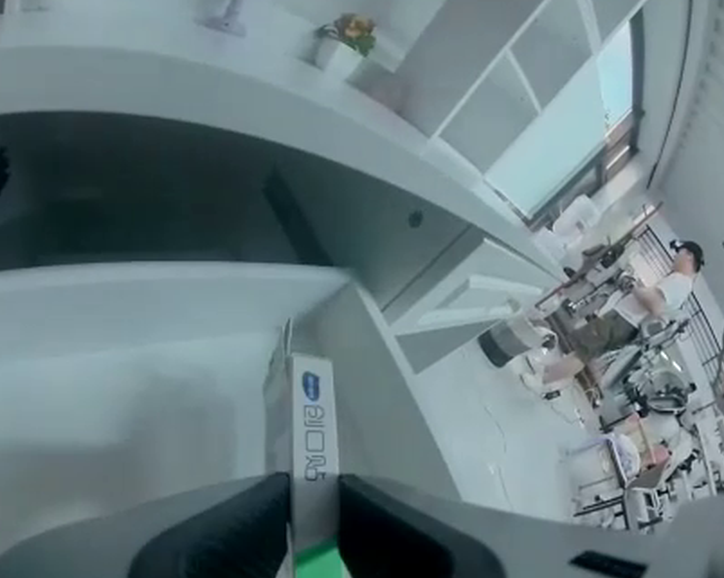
Operator: how about point column 325, row 485, is it farther than 20 centimetres from the camera
(Y/N)
Robot: N
Operator: how about point column 162, row 388, is it farther than 7 centimetres from the camera
(Y/N)
Robot: Y
Operator: how about point column 200, row 287, is it farther than 40 centimetres from the camera
(Y/N)
Robot: N
Operator: how about point column 517, row 305, is it farther than 81 centimetres from the camera
(Y/N)
Robot: N
Operator: how about point column 524, row 452, is it farther than 300 centimetres from the camera
(Y/N)
Robot: N
Operator: how about point column 310, row 451, is it farther than 5 centimetres from the camera
(Y/N)
Robot: Y
